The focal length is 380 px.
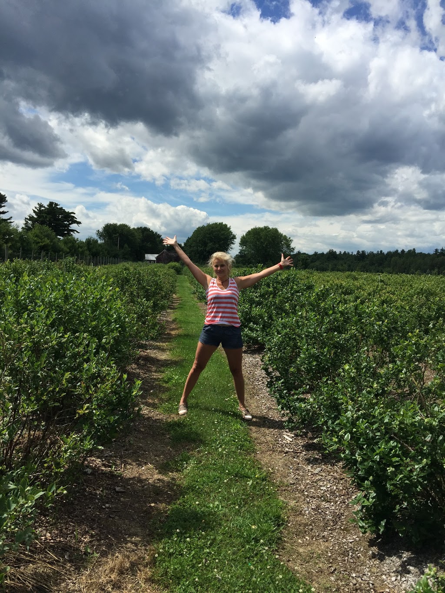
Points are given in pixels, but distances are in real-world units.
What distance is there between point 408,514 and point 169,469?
2161mm

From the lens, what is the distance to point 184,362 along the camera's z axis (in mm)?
7910

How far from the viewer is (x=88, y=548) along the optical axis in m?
2.46

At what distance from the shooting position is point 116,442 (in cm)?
416

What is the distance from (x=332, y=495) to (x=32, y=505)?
100 inches

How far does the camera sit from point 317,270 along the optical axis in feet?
92.7

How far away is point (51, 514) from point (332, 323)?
12.7 feet

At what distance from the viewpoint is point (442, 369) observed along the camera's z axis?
2967mm

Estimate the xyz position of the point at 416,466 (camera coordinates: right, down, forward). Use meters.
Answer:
(1.14, 1.00, 2.21)

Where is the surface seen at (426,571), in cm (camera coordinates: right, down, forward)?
(118, 159, 218)

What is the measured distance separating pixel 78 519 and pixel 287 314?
18.5 feet

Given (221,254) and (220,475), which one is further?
(221,254)

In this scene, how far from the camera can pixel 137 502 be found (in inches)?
123

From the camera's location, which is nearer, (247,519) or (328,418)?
(247,519)

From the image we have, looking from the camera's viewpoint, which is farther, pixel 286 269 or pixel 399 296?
pixel 286 269

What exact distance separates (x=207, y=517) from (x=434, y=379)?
6.86 ft

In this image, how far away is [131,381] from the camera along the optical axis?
628 cm

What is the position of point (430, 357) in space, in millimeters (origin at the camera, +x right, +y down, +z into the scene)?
(2024, 594, 3668)

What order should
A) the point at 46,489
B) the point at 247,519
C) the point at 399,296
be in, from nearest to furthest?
the point at 46,489
the point at 247,519
the point at 399,296

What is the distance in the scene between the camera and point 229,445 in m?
4.27

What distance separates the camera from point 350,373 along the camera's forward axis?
3.46 m

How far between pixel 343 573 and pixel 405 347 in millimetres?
2046

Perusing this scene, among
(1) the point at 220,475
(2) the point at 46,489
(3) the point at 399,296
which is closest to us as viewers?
(2) the point at 46,489
